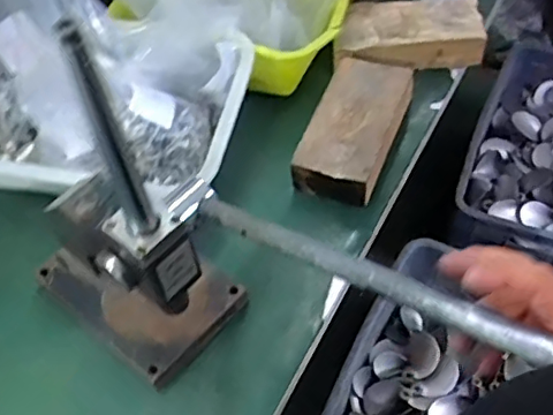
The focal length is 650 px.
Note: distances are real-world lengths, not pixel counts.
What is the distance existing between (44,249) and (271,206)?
0.813 ft

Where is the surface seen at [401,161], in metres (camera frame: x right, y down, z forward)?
(0.141, -0.050, 0.745)

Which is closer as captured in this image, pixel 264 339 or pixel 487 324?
pixel 487 324

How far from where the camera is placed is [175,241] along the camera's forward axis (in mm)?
496

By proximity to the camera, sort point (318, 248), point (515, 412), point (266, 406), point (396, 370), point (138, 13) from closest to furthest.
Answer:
point (515, 412) → point (318, 248) → point (266, 406) → point (138, 13) → point (396, 370)

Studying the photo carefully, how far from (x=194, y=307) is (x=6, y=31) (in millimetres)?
366

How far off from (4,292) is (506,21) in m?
1.401

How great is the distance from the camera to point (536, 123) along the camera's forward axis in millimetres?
1428

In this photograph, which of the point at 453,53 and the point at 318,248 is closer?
the point at 318,248

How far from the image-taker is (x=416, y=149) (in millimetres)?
758

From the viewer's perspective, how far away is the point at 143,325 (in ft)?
2.006

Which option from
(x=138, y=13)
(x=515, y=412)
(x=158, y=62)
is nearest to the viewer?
(x=515, y=412)

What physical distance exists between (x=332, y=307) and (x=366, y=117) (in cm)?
21.9

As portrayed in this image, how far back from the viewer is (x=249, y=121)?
738 millimetres

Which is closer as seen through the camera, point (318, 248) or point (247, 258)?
point (318, 248)

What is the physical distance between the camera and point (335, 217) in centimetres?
71.3

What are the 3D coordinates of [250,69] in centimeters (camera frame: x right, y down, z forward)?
(-2.9, -15.0, 74.1)

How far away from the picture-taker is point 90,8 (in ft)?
2.159

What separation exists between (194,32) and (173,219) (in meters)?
0.310

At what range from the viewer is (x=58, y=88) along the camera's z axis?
73.3 cm

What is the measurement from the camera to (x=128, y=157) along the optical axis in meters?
0.431

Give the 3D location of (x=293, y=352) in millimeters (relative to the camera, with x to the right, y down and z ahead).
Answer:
(16, 143, 631)

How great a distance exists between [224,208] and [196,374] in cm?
18.1
